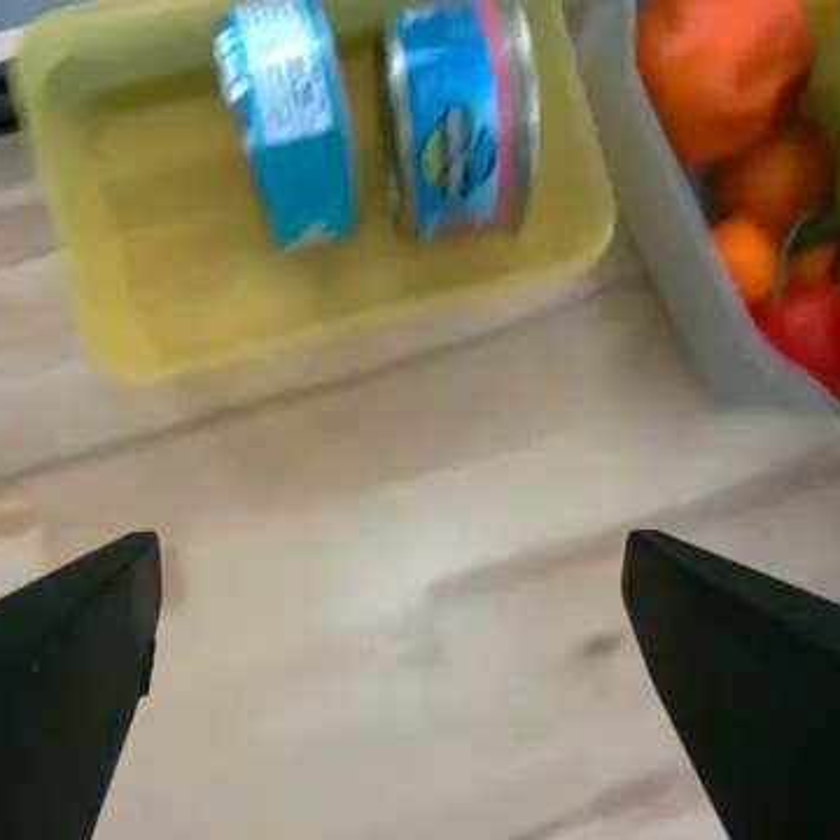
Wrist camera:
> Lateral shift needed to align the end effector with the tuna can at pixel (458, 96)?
3.0 cm right
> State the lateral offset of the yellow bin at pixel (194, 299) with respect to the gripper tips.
6.7 cm left
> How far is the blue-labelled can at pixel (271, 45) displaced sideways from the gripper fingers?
2.8 cm left
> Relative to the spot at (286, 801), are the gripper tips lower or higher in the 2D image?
higher
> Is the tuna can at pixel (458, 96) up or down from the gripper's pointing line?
up
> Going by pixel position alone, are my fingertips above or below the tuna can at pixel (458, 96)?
below
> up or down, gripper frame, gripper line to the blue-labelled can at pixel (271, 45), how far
8.7 cm up
